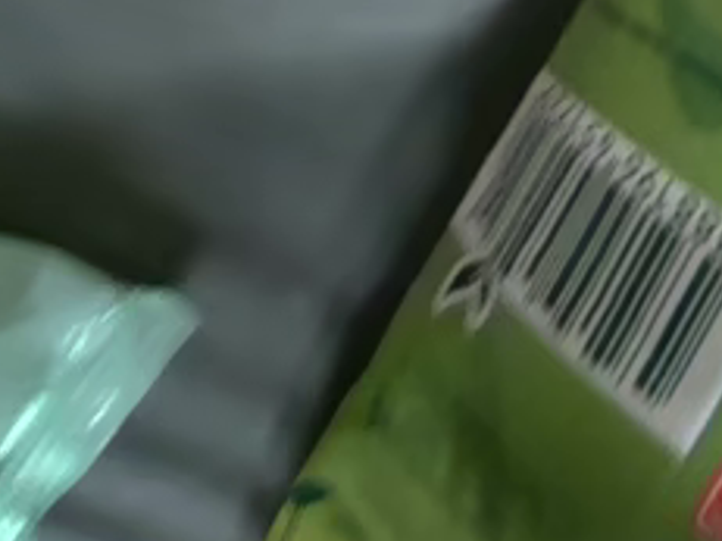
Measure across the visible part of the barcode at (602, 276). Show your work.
Physical size: about 1.7 cm
Edge pixels: (552, 344), (676, 179)
Apparent size = sqrt((676 - 552)^2 + (344 - 179)^2) = 206 px
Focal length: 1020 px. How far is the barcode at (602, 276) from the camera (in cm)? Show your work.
Depth = focal length * physical size / apparent size = 1020 * 1.7 / 206 = 8.4 cm
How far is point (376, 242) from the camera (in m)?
0.12
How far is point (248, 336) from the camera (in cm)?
12.7
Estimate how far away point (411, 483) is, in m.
0.09
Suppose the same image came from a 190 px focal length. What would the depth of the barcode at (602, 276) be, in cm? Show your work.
Depth = focal length * physical size / apparent size = 190 * 1.7 / 206 = 1.6 cm
